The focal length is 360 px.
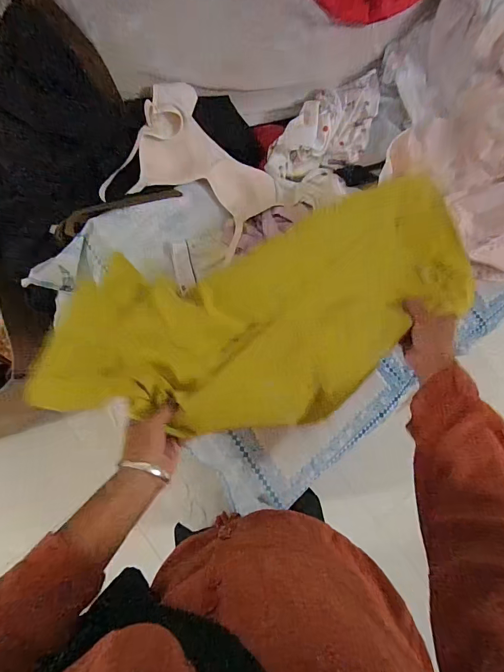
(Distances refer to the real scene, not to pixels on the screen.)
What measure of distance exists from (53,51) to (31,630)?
77.6cm

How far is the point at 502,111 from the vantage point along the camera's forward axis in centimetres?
70.8

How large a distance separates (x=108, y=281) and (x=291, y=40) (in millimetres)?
618

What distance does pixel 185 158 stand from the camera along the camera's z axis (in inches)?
25.83

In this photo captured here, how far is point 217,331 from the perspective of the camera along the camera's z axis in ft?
1.524

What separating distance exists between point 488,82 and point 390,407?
68.4 cm

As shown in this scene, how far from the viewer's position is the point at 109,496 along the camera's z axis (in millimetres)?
359

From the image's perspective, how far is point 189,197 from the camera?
2.134 ft

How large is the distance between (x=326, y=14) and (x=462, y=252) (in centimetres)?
56.3

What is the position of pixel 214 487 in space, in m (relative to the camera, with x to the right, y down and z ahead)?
(-0.065, 0.264, 0.623)

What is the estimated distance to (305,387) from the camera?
1.486 ft

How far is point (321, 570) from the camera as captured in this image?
32.6cm

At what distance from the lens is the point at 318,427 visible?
566mm

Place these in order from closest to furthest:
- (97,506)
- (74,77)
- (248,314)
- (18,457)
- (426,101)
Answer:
(97,506) < (248,314) < (74,77) < (426,101) < (18,457)

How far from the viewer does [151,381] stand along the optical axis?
440 mm

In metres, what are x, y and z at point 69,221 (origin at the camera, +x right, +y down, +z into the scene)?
(-0.302, -0.189, 0.592)

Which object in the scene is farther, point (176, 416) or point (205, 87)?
point (205, 87)

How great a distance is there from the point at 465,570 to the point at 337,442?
0.274 metres

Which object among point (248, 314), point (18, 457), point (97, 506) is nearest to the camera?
point (97, 506)

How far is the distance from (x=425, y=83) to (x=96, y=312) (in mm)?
841

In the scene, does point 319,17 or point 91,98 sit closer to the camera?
point 91,98

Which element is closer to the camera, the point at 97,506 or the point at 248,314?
the point at 97,506

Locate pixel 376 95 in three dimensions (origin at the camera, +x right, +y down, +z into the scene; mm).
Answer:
(268, -518, 770)
